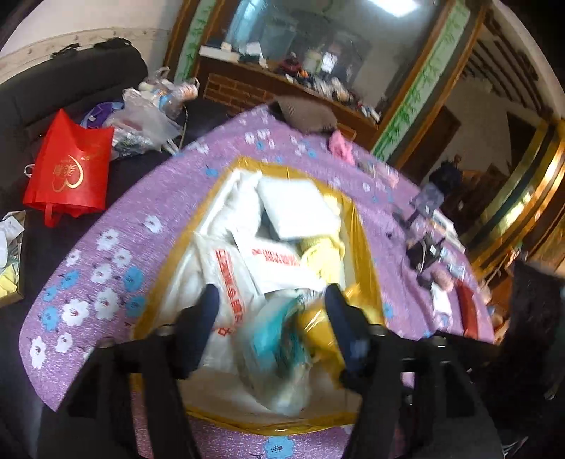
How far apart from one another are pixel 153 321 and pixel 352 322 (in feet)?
0.409

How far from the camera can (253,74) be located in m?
1.004

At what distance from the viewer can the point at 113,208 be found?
0.613 ft

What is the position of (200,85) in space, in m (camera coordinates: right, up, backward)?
(-0.448, 0.922, -1.094)

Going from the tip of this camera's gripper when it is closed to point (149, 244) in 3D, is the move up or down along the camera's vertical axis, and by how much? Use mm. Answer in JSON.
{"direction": "up", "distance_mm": 23}

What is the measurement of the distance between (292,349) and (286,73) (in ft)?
4.429

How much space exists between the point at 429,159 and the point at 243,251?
519.6cm

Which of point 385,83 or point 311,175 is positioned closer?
point 311,175

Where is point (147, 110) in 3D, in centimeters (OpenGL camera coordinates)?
(-50.4, 49.4, -67.8)

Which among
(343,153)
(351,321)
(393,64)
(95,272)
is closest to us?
(351,321)

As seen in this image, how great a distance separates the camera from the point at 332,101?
104.2 cm

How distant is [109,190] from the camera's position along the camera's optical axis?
1.857 feet

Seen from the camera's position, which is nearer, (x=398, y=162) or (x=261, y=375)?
(x=261, y=375)

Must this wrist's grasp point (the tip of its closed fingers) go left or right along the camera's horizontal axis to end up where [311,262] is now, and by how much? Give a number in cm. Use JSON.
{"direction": "right", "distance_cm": 3.8}

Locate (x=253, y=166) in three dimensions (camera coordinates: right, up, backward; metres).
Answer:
(-0.026, 0.094, -0.299)

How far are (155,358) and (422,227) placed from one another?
647 mm

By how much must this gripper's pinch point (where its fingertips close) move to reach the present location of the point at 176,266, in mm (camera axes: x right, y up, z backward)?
(-75, 8, -27)

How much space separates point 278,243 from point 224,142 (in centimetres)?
22.5

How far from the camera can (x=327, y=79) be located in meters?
1.037

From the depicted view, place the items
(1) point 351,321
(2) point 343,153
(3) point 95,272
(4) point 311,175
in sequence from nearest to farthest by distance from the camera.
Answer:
(1) point 351,321, (3) point 95,272, (4) point 311,175, (2) point 343,153

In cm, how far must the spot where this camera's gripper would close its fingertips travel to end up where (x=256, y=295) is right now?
2.6

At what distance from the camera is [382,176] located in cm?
62.0

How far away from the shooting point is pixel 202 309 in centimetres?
9.5

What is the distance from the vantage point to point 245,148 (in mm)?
361

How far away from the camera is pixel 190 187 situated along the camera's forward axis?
0.819 ft

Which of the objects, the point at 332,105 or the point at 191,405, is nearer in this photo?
the point at 191,405

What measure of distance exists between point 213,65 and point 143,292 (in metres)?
1.373
